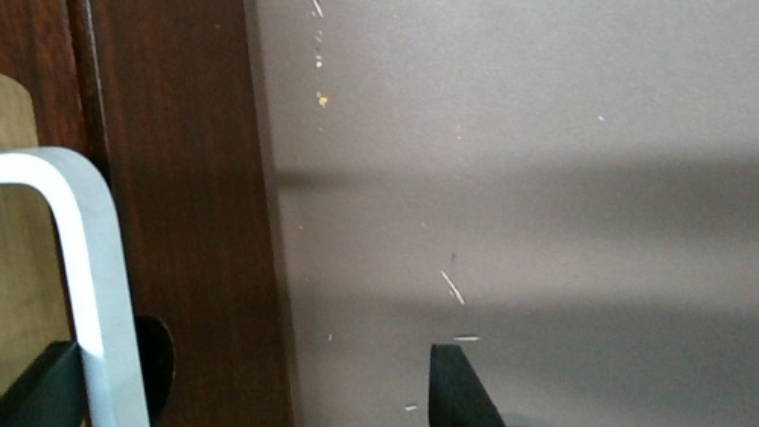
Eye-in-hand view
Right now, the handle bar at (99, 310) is 4.8 cm from the gripper tips.
